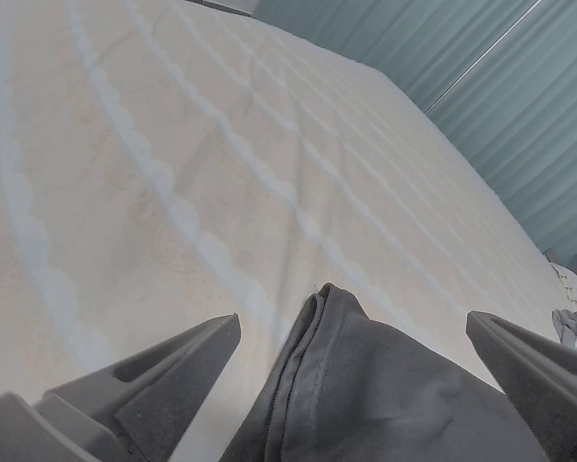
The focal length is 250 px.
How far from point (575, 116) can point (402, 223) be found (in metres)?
1.686

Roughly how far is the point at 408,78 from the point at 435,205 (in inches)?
53.88

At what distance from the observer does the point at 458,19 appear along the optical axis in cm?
90.9

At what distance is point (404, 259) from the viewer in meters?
0.233

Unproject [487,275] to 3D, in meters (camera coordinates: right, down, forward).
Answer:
(0.319, 0.084, 0.323)

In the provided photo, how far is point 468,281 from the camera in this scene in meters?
0.278

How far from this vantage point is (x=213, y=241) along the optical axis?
0.148m

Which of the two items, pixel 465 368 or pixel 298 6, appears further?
pixel 298 6

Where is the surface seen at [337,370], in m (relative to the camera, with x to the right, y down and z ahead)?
(0.024, 0.080, 0.132)

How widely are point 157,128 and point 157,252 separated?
0.309 ft

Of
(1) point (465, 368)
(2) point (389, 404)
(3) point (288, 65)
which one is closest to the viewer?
(2) point (389, 404)

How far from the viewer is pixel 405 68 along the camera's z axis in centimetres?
123.7

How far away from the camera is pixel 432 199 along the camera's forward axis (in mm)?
368

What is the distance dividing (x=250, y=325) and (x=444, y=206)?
39.7 cm

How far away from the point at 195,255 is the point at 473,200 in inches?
27.20

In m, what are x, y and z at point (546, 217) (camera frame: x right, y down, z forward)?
(1.669, -0.034, 1.072)

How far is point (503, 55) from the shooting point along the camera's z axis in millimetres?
843

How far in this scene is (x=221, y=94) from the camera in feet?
0.752

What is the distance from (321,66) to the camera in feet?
1.562

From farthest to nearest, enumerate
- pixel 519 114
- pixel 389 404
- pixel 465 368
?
pixel 519 114 > pixel 465 368 > pixel 389 404

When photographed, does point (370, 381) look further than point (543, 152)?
No

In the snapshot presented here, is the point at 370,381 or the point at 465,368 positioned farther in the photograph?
the point at 465,368

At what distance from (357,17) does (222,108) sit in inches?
70.03
